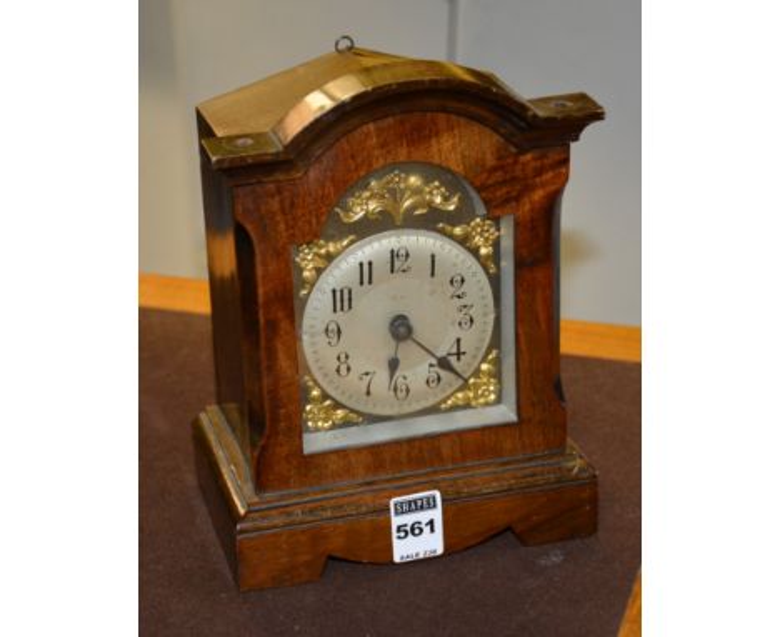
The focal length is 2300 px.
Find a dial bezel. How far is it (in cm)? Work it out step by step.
Position in the image: (500, 336)
Edge pixels: (387, 439), (437, 165)
Size in the image = sqrt((437 - 387)^2 + (439 - 165)^2) = 279 px
True size: about 15.8 cm
Depth = focal length * true size / size in the image = 2300 * 15.8 / 279 = 130.3 cm
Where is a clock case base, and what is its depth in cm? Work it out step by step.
Position in the image: (367, 514)
Edge pixels: (210, 514), (597, 501)
Size in the image = sqrt((597 - 210)^2 + (514 - 501)^2) = 387 px
True size: about 22.3 cm
Depth = focal length * true size / size in the image = 2300 * 22.3 / 387 = 132.5 cm
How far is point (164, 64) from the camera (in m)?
1.811
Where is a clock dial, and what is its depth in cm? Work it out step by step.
Position in the image: (397, 322)
Edge pixels: (317, 381), (479, 264)
Size in the image = sqrt((479 - 317)^2 + (381 - 264)^2) = 200 px
True size: about 11.2 cm
Depth = focal length * true size / size in the image = 2300 * 11.2 / 200 = 128.8 cm
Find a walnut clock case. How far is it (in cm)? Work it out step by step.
Position in the image: (384, 314)
Edge pixels: (374, 559), (394, 59)
Size in the image = sqrt((394 - 374)^2 + (559 - 59)^2) = 500 px
True size: about 28.1 cm
Depth = focal length * true size / size in the image = 2300 * 28.1 / 500 = 129.3 cm
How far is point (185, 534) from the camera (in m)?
1.372
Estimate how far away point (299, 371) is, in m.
1.285
